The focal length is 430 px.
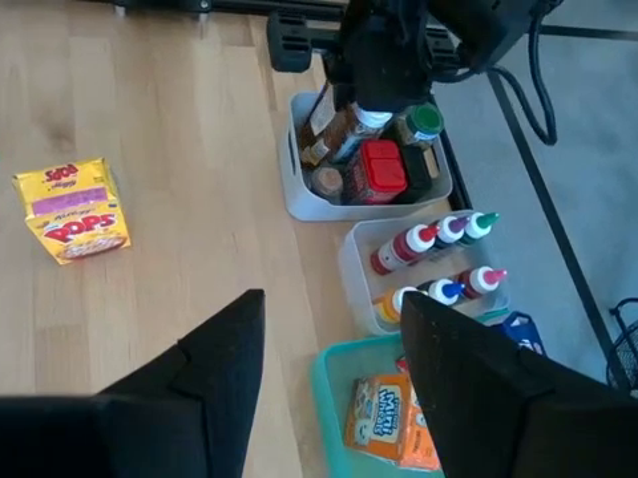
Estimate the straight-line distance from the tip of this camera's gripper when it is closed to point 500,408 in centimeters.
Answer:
5.0

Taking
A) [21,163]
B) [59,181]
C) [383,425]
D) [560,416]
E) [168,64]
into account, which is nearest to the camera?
[560,416]

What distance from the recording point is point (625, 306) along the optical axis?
181.9 centimetres

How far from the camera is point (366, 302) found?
46.6 centimetres

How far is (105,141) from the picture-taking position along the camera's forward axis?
19.00 inches

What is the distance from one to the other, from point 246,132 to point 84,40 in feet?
0.75

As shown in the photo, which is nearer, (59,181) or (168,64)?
(59,181)

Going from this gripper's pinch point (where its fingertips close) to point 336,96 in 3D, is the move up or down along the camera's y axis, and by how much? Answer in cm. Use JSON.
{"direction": "up", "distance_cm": 16.7}

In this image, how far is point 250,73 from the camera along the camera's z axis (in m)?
0.58

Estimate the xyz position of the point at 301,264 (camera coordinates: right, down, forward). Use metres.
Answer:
(-0.022, 0.031, 0.515)

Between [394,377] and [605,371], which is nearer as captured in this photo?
[394,377]

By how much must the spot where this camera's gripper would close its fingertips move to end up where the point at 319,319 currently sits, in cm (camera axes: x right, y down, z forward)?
(-0.5, 7.5, 39.0)

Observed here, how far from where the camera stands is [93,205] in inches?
13.46

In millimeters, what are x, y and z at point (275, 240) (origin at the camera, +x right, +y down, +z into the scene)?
(-52, 2, 514)

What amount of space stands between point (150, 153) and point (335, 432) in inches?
14.50

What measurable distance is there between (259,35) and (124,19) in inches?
7.15

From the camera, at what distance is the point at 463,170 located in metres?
1.83

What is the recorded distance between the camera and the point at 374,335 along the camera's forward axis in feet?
1.67

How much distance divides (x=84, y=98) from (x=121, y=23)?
0.13 meters

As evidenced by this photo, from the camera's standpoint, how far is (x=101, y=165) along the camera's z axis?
0.35m

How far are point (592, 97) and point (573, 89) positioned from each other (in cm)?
12.0

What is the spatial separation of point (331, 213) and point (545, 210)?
1.71 metres

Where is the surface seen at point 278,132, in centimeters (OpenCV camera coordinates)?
(-5.4, -14.1, 56.7)

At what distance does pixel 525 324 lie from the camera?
437 millimetres

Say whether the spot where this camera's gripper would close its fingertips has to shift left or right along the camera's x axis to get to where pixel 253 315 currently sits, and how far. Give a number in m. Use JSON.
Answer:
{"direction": "left", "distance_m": 0.019}

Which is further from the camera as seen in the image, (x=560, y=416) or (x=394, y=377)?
(x=394, y=377)

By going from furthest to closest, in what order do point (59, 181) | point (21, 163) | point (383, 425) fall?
1. point (21, 163)
2. point (383, 425)
3. point (59, 181)
